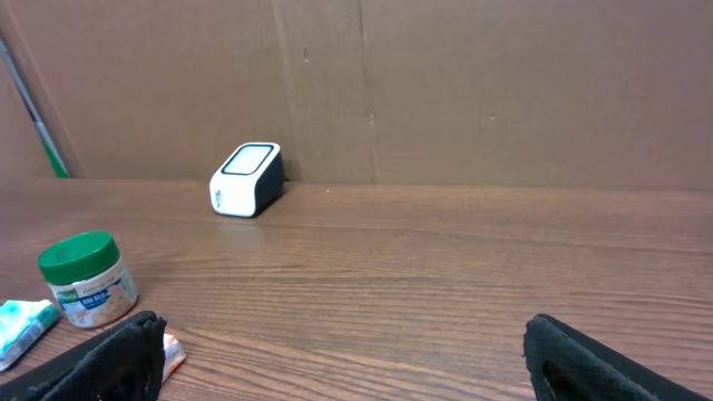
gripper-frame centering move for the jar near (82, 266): 26.7 cm left and 13.5 cm down.
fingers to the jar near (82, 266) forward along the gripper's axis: 21.8 cm.
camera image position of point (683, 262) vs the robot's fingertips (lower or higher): Higher.
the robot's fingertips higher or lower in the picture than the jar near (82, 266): Lower.
